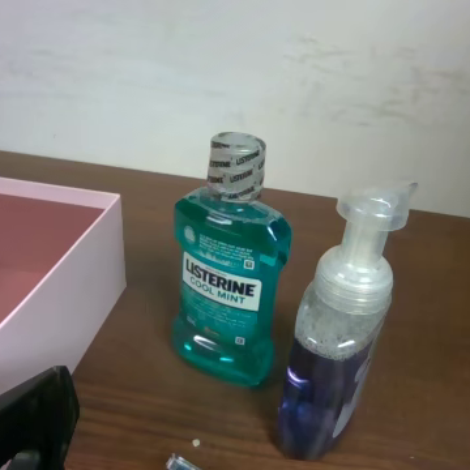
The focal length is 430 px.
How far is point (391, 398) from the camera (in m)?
0.316
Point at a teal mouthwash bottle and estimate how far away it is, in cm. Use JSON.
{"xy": [233, 234], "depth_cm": 24.5}
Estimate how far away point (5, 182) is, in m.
0.343
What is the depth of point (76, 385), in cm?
8.7
